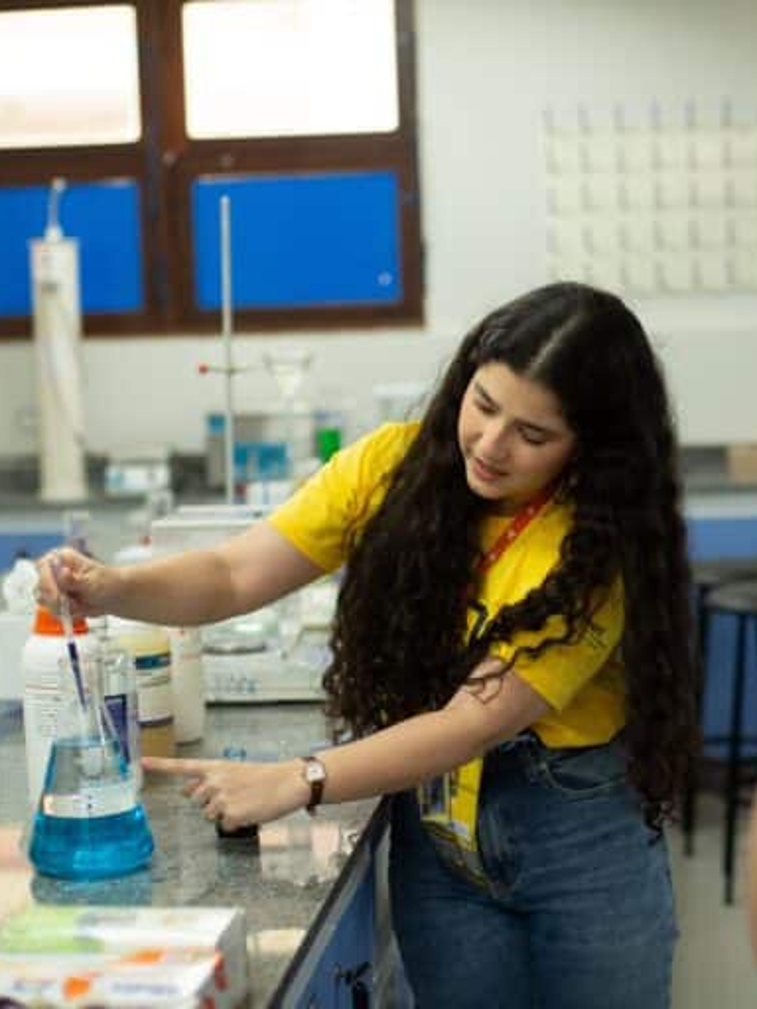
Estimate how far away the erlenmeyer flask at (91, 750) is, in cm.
167.7
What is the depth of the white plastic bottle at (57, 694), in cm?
188.5
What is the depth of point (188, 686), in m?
2.20
